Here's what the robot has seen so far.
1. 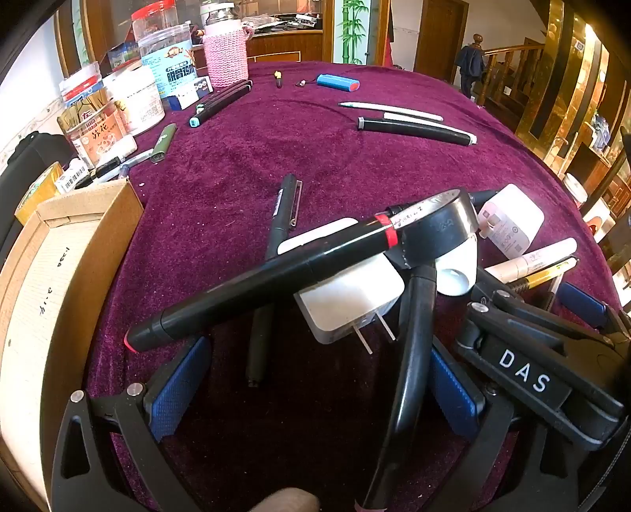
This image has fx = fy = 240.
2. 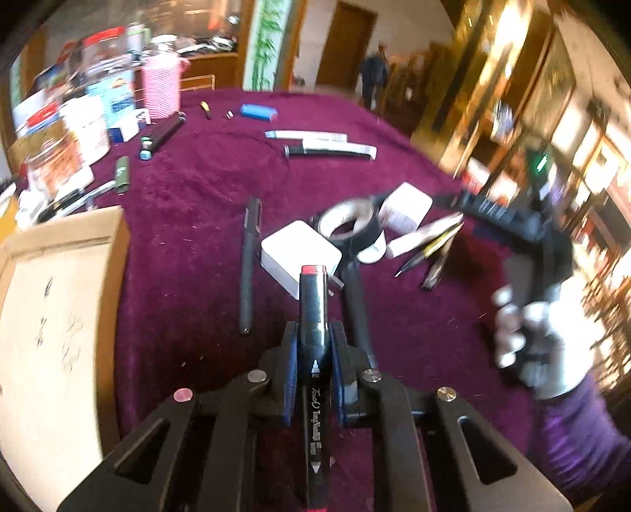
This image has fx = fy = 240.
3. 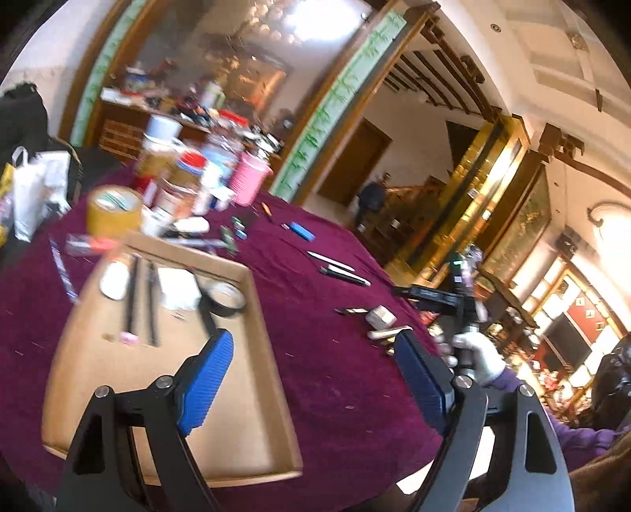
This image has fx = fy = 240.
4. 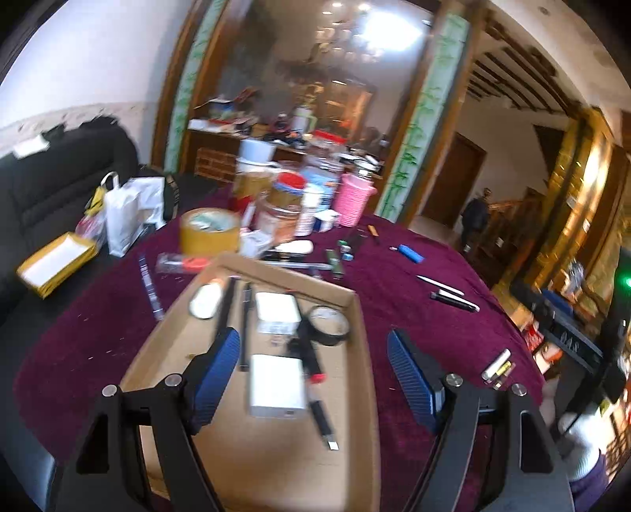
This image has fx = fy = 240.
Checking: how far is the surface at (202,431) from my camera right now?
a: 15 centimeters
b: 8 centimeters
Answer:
a: 15 centimeters
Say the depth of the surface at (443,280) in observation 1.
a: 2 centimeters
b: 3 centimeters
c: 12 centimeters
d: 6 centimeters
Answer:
c: 12 centimeters
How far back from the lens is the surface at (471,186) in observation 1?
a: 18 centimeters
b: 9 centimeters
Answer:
a: 18 centimeters
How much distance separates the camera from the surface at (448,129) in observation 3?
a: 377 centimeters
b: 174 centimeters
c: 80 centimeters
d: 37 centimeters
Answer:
a: 377 centimeters
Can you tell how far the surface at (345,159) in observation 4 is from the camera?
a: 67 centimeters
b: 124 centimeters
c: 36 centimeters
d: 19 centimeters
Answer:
b: 124 centimeters
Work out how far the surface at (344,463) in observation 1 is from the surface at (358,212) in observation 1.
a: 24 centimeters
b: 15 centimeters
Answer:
b: 15 centimeters
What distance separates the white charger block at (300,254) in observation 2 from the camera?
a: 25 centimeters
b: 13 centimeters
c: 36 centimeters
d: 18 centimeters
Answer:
d: 18 centimeters
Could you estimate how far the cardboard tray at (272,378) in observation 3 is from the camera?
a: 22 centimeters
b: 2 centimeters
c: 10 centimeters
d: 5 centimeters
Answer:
a: 22 centimeters
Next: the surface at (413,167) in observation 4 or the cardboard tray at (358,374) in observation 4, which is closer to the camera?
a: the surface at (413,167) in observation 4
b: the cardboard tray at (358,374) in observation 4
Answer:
b: the cardboard tray at (358,374) in observation 4
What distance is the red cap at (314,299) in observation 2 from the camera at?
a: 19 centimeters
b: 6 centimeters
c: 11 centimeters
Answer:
c: 11 centimeters
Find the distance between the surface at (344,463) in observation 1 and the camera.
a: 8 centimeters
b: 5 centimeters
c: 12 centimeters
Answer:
a: 8 centimeters
